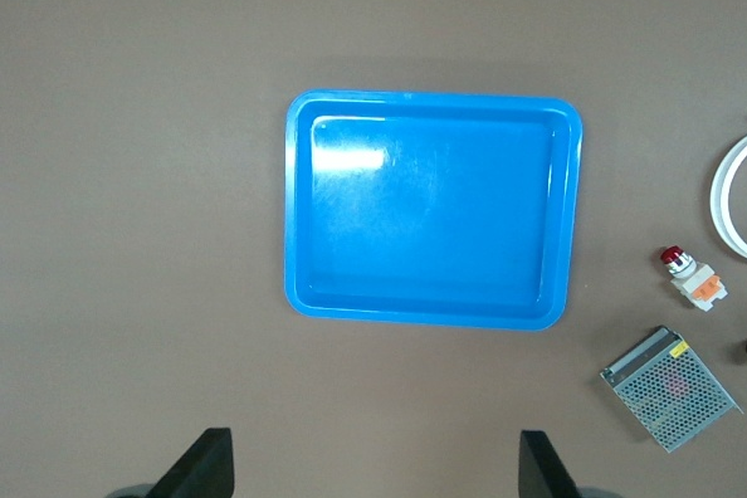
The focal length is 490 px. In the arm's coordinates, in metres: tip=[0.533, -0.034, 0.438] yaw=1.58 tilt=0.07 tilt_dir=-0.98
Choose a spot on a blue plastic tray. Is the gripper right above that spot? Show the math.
Blue plastic tray: pixel (431, 201)
Where the gripper would land: (418, 279)
Error right in the picture ≈ 0.019 m
Error up in the picture ≈ 0.095 m
Picture right, in the arm's axes = (cos(yaw), sin(yaw)) = (cos(1.58), sin(1.58)) = (-0.009, 1.000)
Picture up, in the arm's axes = (-sin(yaw), cos(yaw)) = (-1.000, -0.009)
Move = error right · picture right + error up · picture up = 0.019 · (-0.009, 1.000) + 0.095 · (-1.000, -0.009) = (-0.095, 0.018) m
New position = tip + move = (0.533, -0.034) + (-0.095, 0.018) = (0.438, -0.016) m
Length of the move = √((-0.095)² + 0.018²) = 0.097 m
Lined up (within 0.02 m)? 0.097 ≥ 0.02, so no
